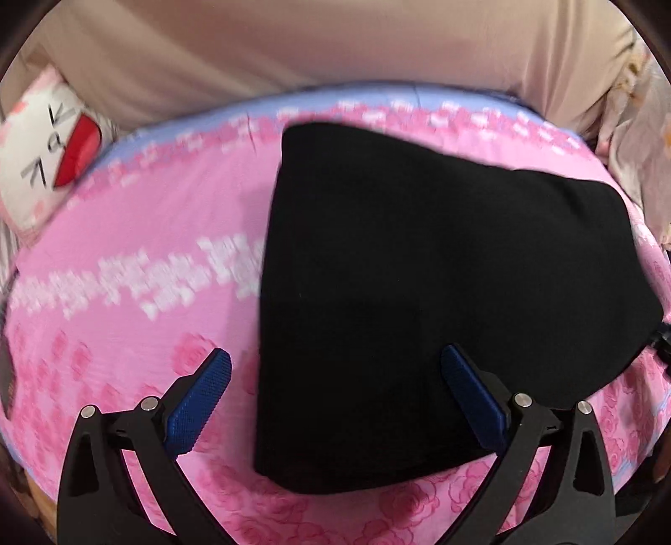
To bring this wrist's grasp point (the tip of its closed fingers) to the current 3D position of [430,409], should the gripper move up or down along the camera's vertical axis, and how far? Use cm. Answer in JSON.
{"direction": "down", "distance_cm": 3.1}

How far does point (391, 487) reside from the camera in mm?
96

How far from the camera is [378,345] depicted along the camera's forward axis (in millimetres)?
125

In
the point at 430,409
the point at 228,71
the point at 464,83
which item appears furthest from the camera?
the point at 464,83

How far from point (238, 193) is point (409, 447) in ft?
0.826

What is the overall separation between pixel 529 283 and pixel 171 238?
0.952 feet

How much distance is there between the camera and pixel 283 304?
143mm

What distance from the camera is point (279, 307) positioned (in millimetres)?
143

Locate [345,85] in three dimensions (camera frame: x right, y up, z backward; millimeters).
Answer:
(22, 365, -406)

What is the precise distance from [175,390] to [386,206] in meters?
0.156

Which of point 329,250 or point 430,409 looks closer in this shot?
point 430,409

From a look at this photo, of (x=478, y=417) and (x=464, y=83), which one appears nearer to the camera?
(x=478, y=417)

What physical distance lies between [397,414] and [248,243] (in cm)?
16.1

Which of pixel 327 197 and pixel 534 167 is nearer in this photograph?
pixel 327 197

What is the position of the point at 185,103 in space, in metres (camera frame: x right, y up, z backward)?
(-0.306, 0.349, -0.379)

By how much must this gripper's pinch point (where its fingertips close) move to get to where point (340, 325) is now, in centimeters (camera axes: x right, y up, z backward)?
(0.3, 0.8, -0.1)

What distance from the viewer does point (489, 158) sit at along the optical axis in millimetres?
270

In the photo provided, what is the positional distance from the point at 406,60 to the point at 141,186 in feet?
1.551

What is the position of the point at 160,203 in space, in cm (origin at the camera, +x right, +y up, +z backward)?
(-20.3, 8.1, -24.3)

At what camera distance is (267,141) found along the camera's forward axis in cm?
30.5

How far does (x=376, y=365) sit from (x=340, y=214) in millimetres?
97

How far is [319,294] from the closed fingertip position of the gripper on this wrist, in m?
0.027

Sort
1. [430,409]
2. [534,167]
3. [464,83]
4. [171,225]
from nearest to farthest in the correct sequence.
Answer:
1. [430,409]
2. [171,225]
3. [534,167]
4. [464,83]

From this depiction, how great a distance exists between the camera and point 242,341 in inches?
5.90

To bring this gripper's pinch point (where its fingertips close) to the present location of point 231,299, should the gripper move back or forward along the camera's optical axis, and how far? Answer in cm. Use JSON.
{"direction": "forward", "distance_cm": 3.8}

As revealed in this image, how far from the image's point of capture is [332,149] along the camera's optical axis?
7.20 inches

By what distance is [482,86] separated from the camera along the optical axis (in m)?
0.374
